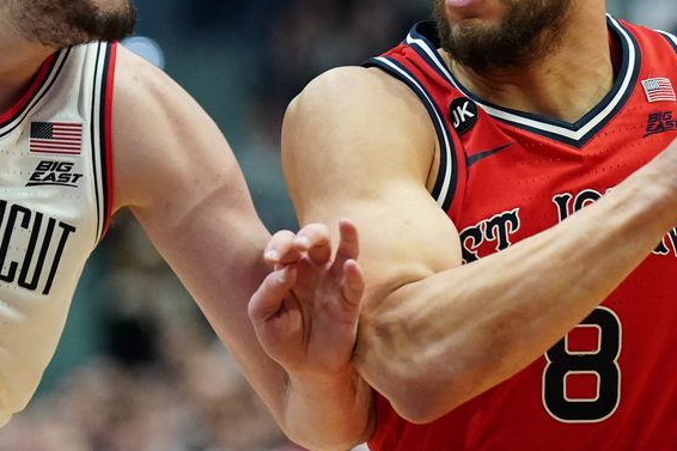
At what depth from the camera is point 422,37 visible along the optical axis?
16.1ft

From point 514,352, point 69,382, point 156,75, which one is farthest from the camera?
point 69,382

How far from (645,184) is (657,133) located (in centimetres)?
59

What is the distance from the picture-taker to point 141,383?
13717 mm

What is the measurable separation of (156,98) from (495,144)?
874 mm

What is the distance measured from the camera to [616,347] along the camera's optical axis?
451 cm

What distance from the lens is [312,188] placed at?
14.8 ft

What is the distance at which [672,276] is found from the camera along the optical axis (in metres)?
4.56

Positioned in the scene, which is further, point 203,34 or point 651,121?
point 203,34

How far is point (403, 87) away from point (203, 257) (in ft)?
2.25

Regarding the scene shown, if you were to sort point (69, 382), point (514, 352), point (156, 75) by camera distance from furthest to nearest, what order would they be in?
point (69, 382) → point (156, 75) → point (514, 352)

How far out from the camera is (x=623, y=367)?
4.51 meters

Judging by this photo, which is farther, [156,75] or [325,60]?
[325,60]

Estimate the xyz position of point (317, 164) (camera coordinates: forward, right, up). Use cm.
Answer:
(449, -5, 14)

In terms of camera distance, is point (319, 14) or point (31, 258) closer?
point (31, 258)

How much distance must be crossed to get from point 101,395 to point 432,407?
354 inches

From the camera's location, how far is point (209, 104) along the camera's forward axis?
49.7 ft

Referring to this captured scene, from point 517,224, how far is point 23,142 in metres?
1.20

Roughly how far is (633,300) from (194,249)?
1117 mm

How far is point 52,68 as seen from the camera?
15.6ft

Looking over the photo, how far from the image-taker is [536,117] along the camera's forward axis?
15.3 ft

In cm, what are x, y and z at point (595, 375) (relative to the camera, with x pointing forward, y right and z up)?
(451, 60, -35)

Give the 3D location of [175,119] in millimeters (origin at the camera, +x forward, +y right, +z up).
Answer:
(4829, -408, 267)
